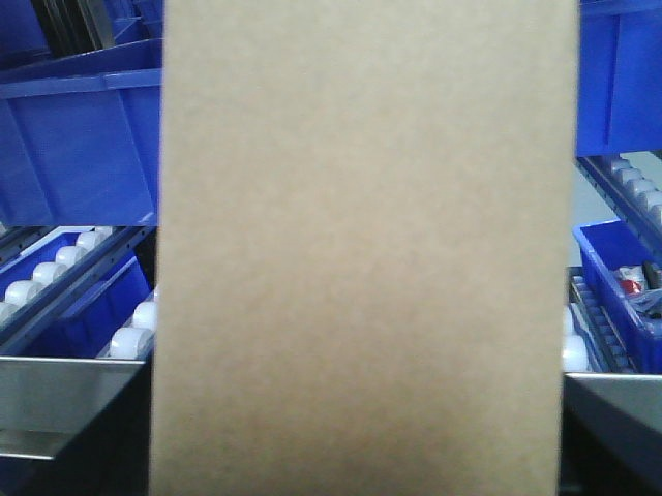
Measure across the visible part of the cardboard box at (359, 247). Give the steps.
True size ≈ 5.7 cm
Edges: (158, 242), (565, 253)
Apparent size = sqrt((565 - 158)^2 + (253 - 242)^2) = 407 px
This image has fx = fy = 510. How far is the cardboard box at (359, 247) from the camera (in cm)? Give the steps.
Depth = focal length * true size / apparent size = 510 * 5.7 / 407 = 7.1 cm
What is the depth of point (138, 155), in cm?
53.2
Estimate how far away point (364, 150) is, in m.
0.070
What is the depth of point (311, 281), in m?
0.073
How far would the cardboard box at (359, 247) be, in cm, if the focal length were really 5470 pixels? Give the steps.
Depth = focal length * true size / apparent size = 5470 * 5.7 / 407 = 76.6 cm
